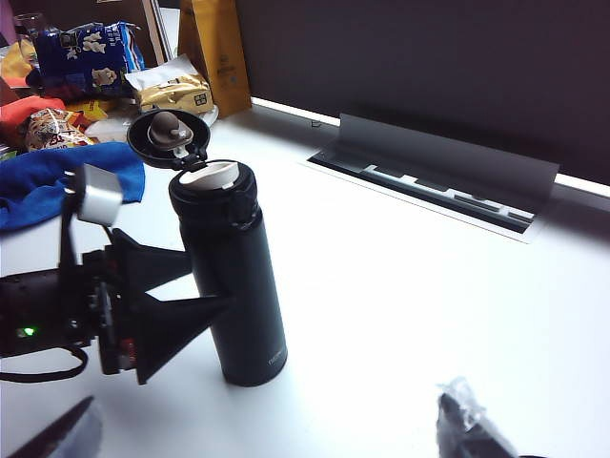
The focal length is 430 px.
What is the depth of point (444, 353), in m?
0.411
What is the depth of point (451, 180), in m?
0.656
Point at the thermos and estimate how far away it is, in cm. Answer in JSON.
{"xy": [243, 286], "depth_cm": 33.2}
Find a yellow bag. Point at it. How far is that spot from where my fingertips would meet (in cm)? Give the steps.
Where the fingertips would meet: pixel (269, 396), depth ≈ 9.6 cm
Yellow bag: pixel (214, 57), depth ≈ 89.7 cm
Ahead = object depth - fingertip depth = 89.7 - 9.6 = 80.1 cm
Right of the fingertips ≈ -18.8 cm
Down from the fingertips ≈ -38.7 cm
Straight-line distance = sqrt(ahead^2 + right^2 + down^2) = sqrt(80.1^2 + (-18.8)^2 + (-38.7)^2) = 90.9 cm
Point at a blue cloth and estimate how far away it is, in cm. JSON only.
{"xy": [57, 186], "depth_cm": 71.7}
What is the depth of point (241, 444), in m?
0.358
